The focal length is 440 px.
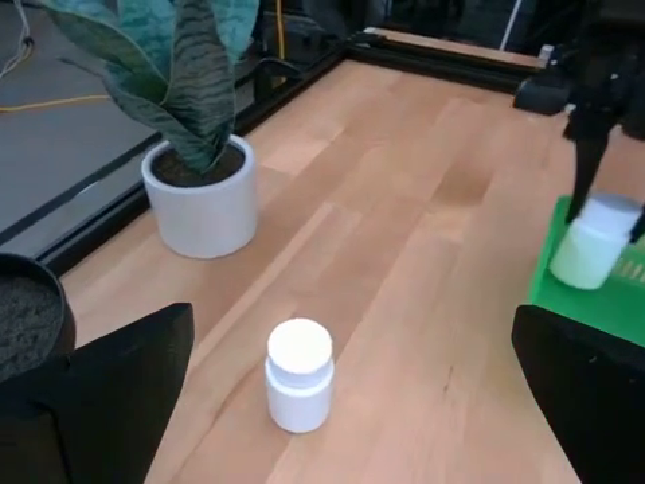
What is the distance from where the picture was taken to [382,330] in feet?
1.100

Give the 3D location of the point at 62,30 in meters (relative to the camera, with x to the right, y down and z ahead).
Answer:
(-0.152, -0.124, 0.245)

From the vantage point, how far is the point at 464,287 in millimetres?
373

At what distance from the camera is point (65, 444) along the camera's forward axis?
0.060 meters

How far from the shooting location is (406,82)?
68.1 cm

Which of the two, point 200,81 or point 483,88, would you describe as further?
point 483,88

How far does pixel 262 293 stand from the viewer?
35.7 cm

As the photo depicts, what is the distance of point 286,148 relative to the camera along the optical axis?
0.524m

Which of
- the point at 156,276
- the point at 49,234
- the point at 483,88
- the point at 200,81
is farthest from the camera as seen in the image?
the point at 49,234

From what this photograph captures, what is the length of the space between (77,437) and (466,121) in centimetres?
60.8

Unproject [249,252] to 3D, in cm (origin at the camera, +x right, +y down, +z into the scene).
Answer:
(-6.7, 0.9, 39.1)

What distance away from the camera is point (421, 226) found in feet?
1.408

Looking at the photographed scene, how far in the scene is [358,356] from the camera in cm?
31.7

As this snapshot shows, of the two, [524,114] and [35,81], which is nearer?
[524,114]

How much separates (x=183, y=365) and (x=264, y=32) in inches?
120.25

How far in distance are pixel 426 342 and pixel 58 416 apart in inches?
11.75

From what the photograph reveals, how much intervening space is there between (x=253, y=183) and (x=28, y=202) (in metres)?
1.981

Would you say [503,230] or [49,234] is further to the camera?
[49,234]

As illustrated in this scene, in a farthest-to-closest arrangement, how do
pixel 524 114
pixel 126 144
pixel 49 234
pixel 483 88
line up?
pixel 126 144 → pixel 49 234 → pixel 483 88 → pixel 524 114

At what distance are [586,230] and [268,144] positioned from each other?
0.347 m

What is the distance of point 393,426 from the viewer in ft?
0.919

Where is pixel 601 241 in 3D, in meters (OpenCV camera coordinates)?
(0.207, 0.000, 0.332)

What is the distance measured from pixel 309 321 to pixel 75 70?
342.7 centimetres
